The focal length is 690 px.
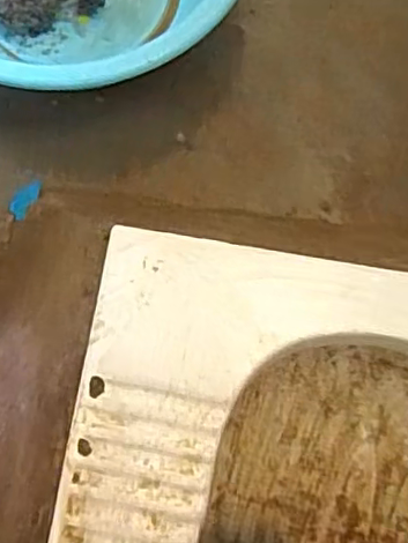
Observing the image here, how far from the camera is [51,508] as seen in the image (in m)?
0.482

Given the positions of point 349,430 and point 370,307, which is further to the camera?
point 349,430

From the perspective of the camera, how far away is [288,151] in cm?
68.3

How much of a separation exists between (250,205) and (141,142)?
0.124 meters

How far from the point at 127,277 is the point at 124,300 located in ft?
0.057

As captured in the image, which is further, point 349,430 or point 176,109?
point 176,109

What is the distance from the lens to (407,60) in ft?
2.344

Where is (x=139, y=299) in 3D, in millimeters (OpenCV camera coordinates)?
(-48, 20, 507)

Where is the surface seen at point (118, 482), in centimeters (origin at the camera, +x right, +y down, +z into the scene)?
(-5.9, 14.2, 47.8)

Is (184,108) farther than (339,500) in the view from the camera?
Yes

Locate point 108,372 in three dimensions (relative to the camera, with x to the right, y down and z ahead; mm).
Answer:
(-69, 71, 495)

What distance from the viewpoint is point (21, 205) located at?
0.652 m

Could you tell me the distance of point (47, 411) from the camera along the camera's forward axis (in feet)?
1.682

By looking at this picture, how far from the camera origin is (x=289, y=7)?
2.395 ft

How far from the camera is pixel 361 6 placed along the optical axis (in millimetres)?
731

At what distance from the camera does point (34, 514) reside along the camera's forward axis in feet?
1.603

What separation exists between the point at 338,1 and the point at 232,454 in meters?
0.474

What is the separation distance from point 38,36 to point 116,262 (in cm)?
32.7

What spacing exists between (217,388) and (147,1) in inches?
17.31

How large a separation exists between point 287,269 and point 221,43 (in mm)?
312

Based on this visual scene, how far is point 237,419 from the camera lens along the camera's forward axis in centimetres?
57.2

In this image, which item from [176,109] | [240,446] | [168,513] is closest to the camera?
[168,513]

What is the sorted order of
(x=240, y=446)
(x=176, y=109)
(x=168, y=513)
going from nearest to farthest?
(x=168, y=513) → (x=240, y=446) → (x=176, y=109)
